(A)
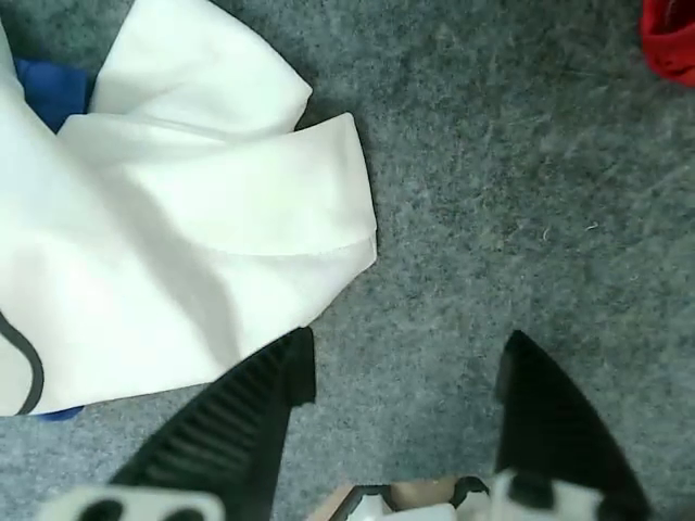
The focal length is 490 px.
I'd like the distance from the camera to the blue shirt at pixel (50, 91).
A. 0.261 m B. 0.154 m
B

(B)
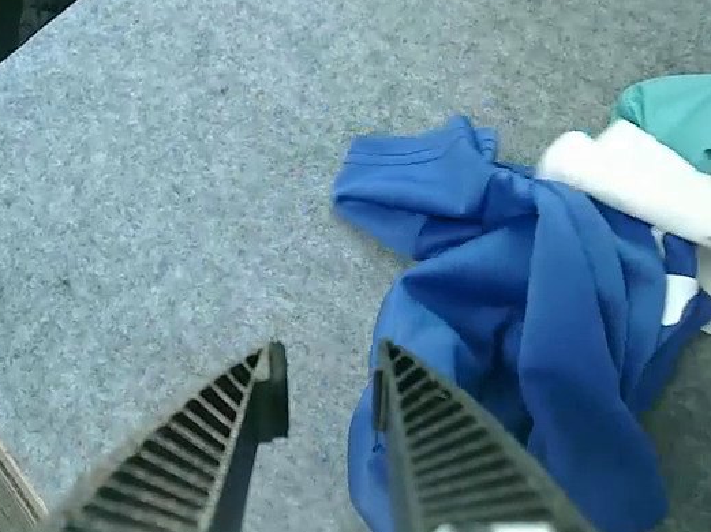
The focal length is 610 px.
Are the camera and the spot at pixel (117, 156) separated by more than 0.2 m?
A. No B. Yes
B

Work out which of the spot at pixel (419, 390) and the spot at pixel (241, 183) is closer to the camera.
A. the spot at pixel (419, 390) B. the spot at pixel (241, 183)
A

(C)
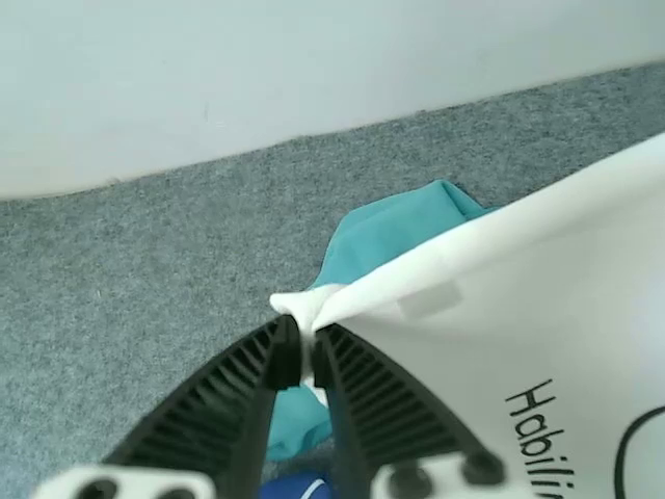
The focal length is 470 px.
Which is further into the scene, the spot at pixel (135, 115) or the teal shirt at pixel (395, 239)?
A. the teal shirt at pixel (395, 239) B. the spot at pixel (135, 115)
B

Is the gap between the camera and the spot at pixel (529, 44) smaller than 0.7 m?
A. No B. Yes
B

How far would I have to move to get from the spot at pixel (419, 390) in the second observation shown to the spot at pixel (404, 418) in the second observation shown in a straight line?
0.009 m

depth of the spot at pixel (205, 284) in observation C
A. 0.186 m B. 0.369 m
B

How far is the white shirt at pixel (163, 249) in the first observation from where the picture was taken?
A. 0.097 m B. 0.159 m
B

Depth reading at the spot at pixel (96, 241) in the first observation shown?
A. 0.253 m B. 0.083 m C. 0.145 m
C

